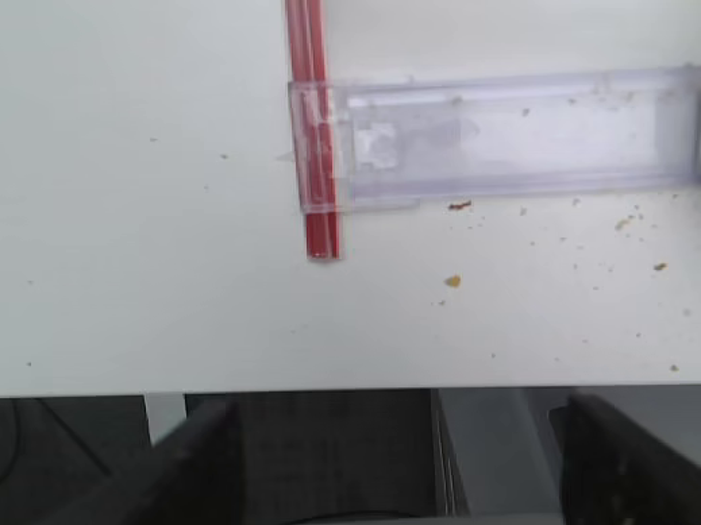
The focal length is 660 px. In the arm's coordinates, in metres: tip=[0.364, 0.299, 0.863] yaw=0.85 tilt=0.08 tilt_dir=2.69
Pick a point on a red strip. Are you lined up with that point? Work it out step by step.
Red strip: pixel (327, 230)
Going straight down, the gripper lands at: (406, 287)
Error right in the image ≈ -0.026 m
Error up in the image ≈ 0.020 m
Image right, in the arm's axes = (cos(yaw), sin(yaw)) = (cos(0.85), sin(0.85)) = (0.660, 0.751)
Image up, in the arm's axes = (-sin(yaw), cos(yaw)) = (-0.751, 0.660)
Move = error right * image right + error up * image up = -0.026 * (0.660, 0.751) + 0.020 * (-0.751, 0.660) = (-0.032, -0.006) m
Target = tip + move = (0.364, 0.299) + (-0.032, -0.006) = (0.332, 0.293) m
Distance to move = sqrt((-0.032)^2 + (-0.006)^2) = 0.033 m
Lined up (within 0.02 m)? 0.033 >= 0.02, so no
